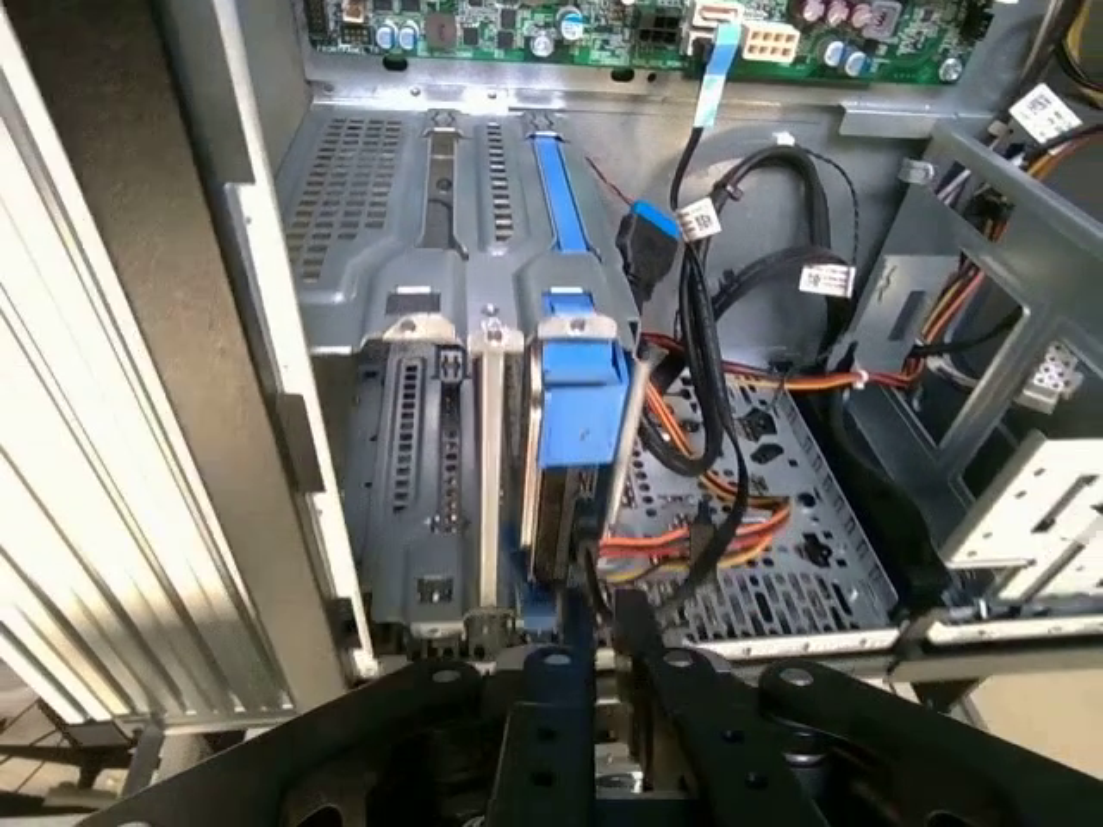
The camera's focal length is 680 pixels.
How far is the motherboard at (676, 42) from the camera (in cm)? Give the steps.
Physical span ≈ 24.4 cm
Edges: (311, 42), (976, 42)
Apparent span = 976 − 311 = 665 px
Distance = focal length × physical span ÷ apparent span = 680 × 24.4 ÷ 665 = 25.0 cm
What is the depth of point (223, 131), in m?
0.105
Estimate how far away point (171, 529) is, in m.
0.422
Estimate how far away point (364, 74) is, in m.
0.251
